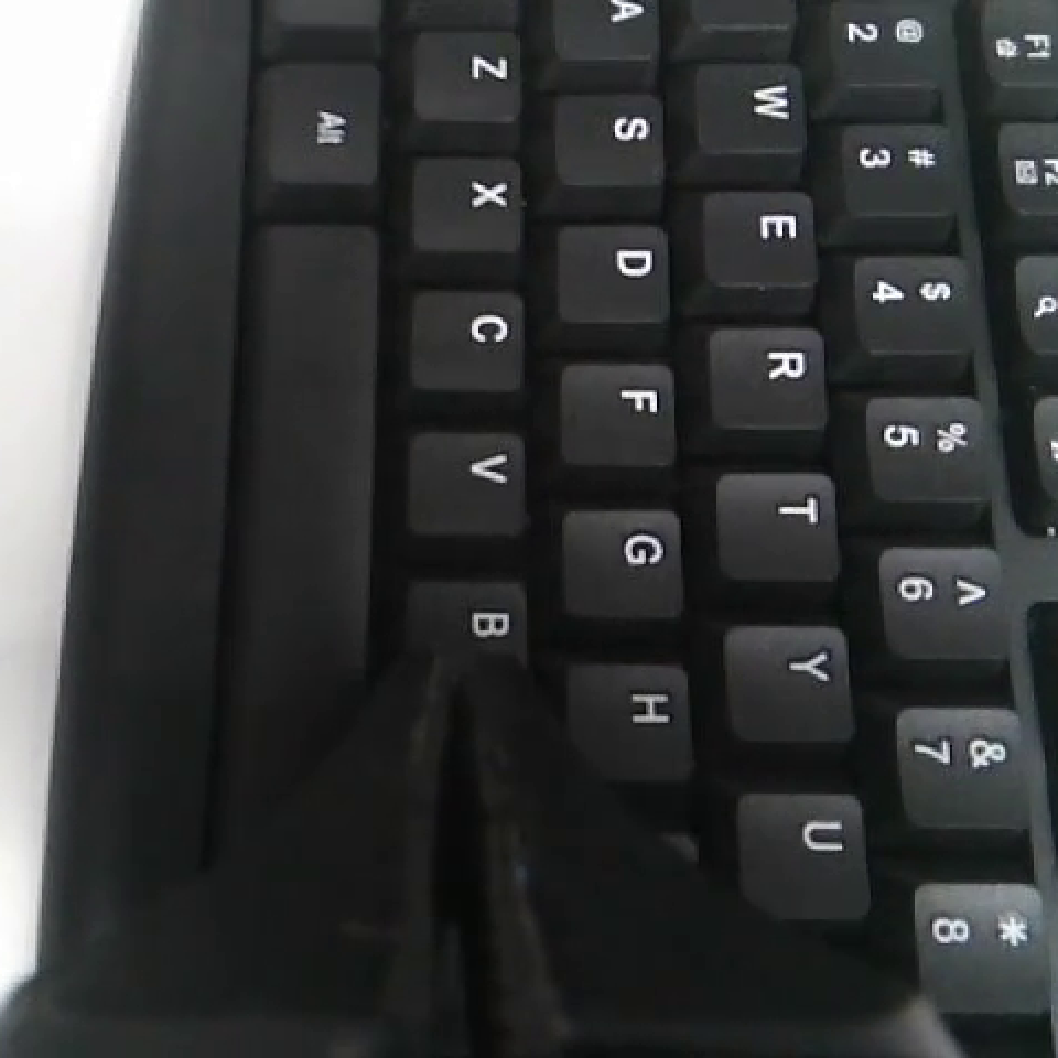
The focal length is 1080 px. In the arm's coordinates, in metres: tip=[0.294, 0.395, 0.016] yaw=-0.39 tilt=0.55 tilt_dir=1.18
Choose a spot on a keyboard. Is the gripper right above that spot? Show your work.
Keyboard: pixel (671, 353)
Where the gripper would land: (452, 786)
Offset right in the image ~ 0.028 m
Offset up in the image ~ 0.055 m
Image right, in the arm's axes = (cos(yaw), sin(yaw)) = (cos(-0.39), sin(-0.39)) = (0.925, -0.380)
Image up, in the arm's axes = (-sin(yaw), cos(yaw)) = (0.380, 0.925)
Move = offset right * image right + offset up * image up = 0.028 * (0.925, -0.380) + 0.055 * (0.380, 0.925) = (0.047, 0.040) m
New position = tip + move = (0.294, 0.395) + (0.047, 0.040) = (0.341, 0.435) m
Length of the move = sqrt(0.047**2 + 0.040**2) = 0.062 m
Lined up (within 0.02 m)? 0.062 >= 0.02, so no
